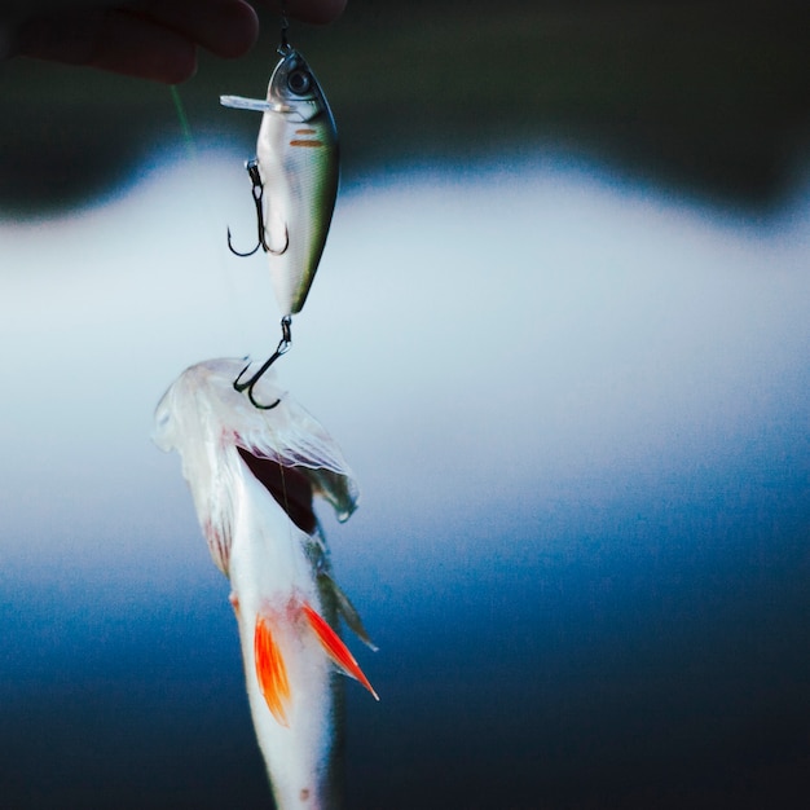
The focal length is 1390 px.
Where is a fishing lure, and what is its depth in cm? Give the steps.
Position in the image: (293, 175)
Edges: (285, 25), (293, 312)
Apparent span = sqrt((293 - 285)^2 + (312 - 25)^2) = 287 px
Actual span ≈ 5.8 cm
Depth = focal length * actual span / apparent span = 1390 * 5.8 / 287 = 28.1 cm
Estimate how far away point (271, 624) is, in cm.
34.1
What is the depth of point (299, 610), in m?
0.343
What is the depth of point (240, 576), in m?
0.346
